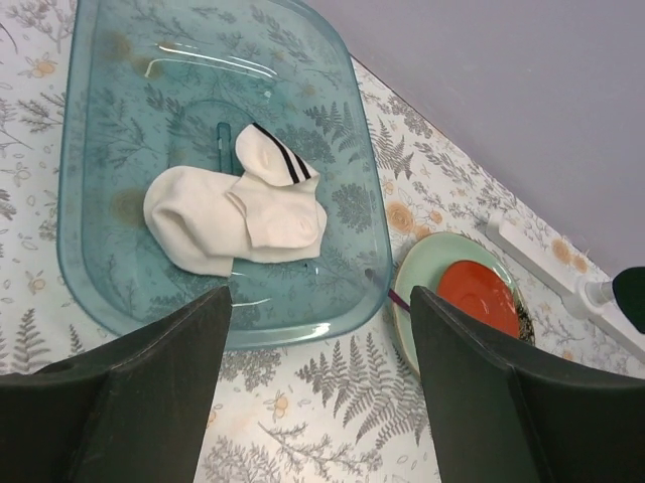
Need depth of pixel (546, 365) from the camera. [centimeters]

That's 7.6 cm.

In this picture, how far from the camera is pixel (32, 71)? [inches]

13.9 in or so.

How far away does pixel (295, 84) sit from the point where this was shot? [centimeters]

The camera is 48.3 cm from pixel (295, 84).

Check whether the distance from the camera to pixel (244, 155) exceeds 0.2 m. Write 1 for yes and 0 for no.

1

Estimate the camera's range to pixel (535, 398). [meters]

That's 0.062 m.

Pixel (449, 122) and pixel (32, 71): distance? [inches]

Approximately 19.7 in.

